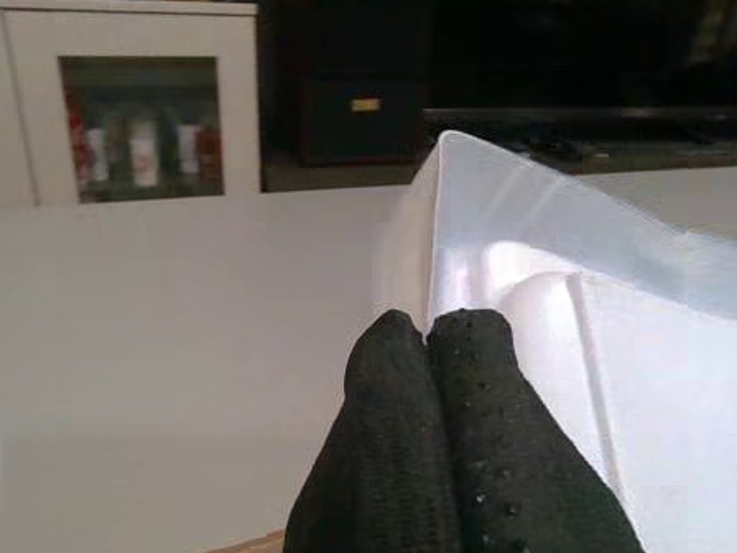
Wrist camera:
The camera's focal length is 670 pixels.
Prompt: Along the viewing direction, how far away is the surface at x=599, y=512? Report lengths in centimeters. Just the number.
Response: 6.0

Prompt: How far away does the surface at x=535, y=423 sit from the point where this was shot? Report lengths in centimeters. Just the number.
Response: 6.7

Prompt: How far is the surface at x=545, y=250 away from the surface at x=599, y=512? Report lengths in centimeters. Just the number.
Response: 9.5

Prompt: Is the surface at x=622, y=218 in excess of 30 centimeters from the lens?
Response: no

